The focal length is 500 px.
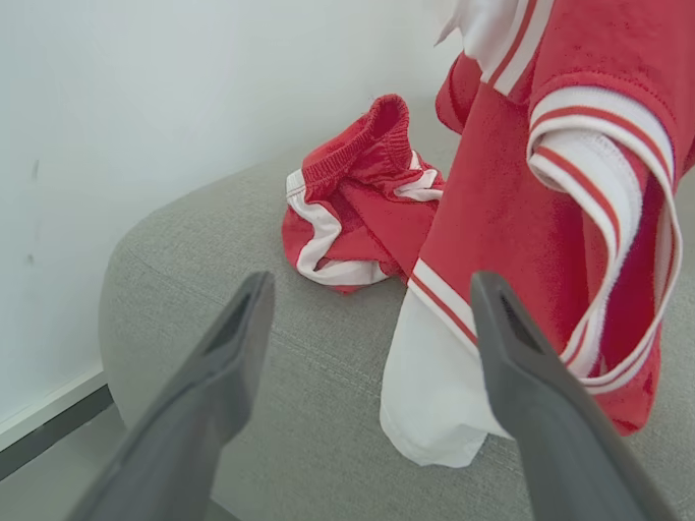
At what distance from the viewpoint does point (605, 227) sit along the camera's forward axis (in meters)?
0.160

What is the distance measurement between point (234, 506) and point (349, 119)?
68.6cm

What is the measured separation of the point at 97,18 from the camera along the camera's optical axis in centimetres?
49.7

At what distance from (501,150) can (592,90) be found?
6.5 cm

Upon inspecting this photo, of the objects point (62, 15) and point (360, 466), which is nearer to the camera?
point (360, 466)

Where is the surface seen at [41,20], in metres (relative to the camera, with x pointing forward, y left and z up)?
(0.457, 0.280, 0.220)

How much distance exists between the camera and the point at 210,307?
0.394 metres

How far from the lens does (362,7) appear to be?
827 mm

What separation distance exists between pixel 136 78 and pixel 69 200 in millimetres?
153

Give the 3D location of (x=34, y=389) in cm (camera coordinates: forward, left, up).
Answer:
(57.6, 36.4, -15.0)

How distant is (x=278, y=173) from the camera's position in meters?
0.538

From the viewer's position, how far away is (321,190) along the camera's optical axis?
0.376m

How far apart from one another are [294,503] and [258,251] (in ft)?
0.666

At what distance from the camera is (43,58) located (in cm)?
47.0

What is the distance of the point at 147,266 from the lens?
429mm

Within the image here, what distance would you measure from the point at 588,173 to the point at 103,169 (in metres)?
0.538

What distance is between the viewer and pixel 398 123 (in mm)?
381

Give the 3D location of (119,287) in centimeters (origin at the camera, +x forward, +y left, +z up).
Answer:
(44.2, 20.0, -2.4)

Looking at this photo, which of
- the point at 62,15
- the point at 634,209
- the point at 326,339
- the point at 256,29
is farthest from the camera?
the point at 256,29

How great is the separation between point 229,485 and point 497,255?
1.077 ft

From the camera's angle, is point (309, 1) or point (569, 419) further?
point (309, 1)

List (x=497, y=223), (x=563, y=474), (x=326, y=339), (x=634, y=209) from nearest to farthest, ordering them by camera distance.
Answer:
(x=563, y=474) < (x=634, y=209) < (x=497, y=223) < (x=326, y=339)

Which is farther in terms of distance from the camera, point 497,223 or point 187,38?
point 187,38
